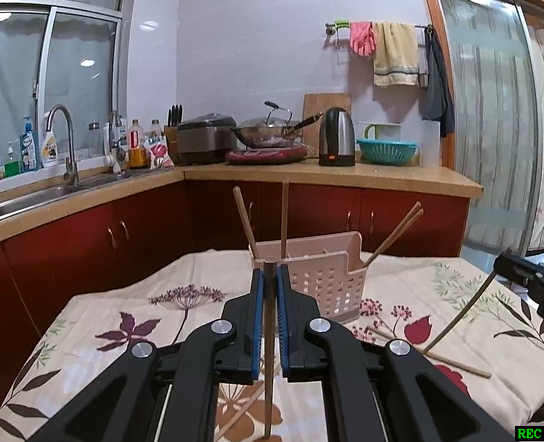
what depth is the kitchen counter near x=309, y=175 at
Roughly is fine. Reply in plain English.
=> By my estimate, the kitchen counter near x=309, y=175 is 82 centimetres from the camera.
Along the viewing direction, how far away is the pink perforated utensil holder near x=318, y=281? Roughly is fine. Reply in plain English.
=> The estimated depth of the pink perforated utensil holder near x=318, y=281 from the camera is 37 centimetres.
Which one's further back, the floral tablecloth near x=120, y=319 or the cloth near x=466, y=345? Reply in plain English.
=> Out of the floral tablecloth near x=120, y=319 and the cloth near x=466, y=345, the one further from the camera is the floral tablecloth.
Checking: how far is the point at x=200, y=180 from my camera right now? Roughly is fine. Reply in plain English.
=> The distance between the camera and the point at x=200, y=180 comes out to 102 centimetres.
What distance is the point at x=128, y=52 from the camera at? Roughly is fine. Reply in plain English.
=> The distance from the camera to the point at x=128, y=52 is 114 centimetres.
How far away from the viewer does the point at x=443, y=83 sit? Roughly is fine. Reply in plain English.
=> The image puts the point at x=443, y=83 at a depth of 88 centimetres.
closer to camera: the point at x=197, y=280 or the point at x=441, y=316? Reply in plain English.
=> Measured from the camera, the closer of the point at x=197, y=280 and the point at x=441, y=316 is the point at x=441, y=316.
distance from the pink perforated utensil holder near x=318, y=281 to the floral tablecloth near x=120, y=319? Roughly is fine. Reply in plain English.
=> The Euclidean distance from the pink perforated utensil holder near x=318, y=281 to the floral tablecloth near x=120, y=319 measures 37 centimetres.
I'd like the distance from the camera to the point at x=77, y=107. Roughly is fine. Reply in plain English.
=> Along the camera's viewing axis, the point at x=77, y=107 is 108 centimetres out.
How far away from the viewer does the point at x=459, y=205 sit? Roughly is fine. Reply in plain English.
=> The distance between the lens and the point at x=459, y=205 is 65 centimetres.
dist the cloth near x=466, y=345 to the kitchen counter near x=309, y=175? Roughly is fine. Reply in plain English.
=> The 3D distance between the cloth near x=466, y=345 and the kitchen counter near x=309, y=175 comes to 67 centimetres.
